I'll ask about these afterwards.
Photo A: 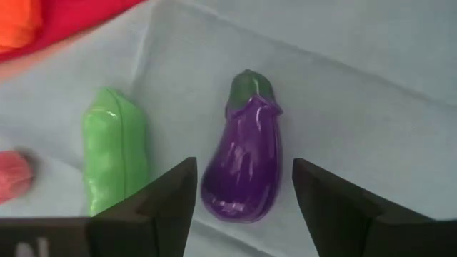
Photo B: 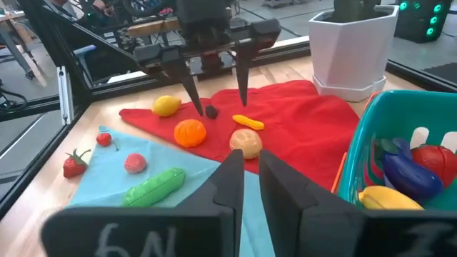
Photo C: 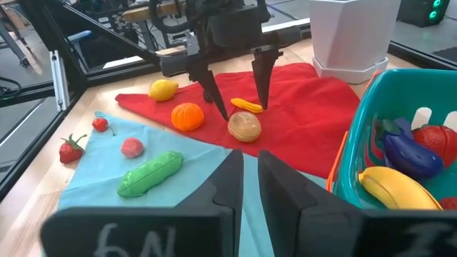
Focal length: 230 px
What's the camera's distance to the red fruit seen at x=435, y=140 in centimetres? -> 23.3 centimeters
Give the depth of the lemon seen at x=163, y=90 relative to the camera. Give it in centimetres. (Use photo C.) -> 46.1 centimeters
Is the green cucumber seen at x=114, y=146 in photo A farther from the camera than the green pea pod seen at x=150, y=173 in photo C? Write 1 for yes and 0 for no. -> 0
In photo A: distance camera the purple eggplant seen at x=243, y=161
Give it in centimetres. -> 10.4 centimeters
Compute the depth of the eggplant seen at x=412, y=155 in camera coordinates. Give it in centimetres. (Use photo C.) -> 22.9 centimeters
